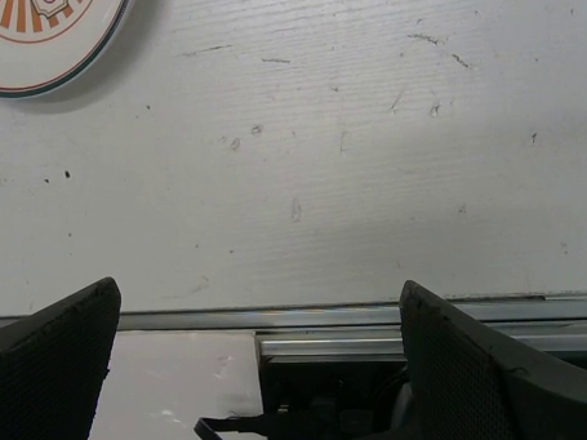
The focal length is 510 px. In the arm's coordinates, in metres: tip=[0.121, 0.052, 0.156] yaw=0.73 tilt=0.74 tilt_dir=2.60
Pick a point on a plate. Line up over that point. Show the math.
Plate: pixel (10, 1)
Spot straight below the gripper: (334, 216)
Gap right in the picture ~ -0.200 m
Gap up in the picture ~ 0.124 m
Picture right, in the arm's axes = (cos(yaw), sin(yaw)) = (cos(0.73), sin(0.73)) = (0.745, 0.667)
Picture up, in the arm's axes = (-sin(yaw), cos(yaw)) = (-0.667, 0.745)
Move = gap right * picture right + gap up * picture up = -0.200 * (0.745, 0.667) + 0.124 * (-0.667, 0.745) = (-0.232, -0.041) m
New position = tip + move = (0.121, 0.052) + (-0.232, -0.041) = (-0.111, 0.011) m
Length of the move = sqrt((-0.232)**2 + (-0.041)**2) = 0.236 m
Lined up before moving (within 0.02 m)? 0.236 >= 0.02, so no
